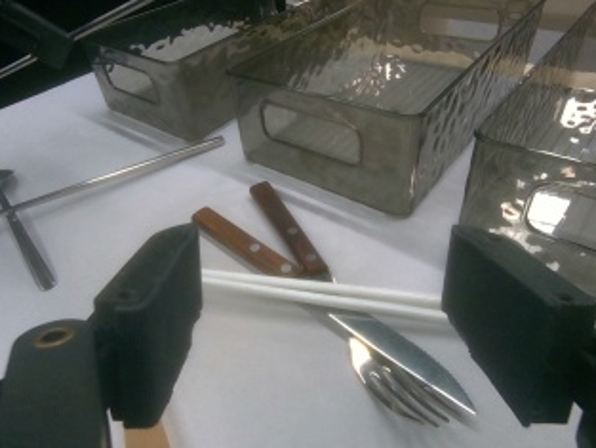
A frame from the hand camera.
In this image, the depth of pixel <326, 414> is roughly 7.4 inches.
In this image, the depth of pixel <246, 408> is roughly 7.6 inches.
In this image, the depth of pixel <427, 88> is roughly 16.6 inches.
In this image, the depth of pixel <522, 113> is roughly 10.8 inches.
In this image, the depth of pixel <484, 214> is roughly 9.1 inches.
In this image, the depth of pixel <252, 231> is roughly 11.2 inches.
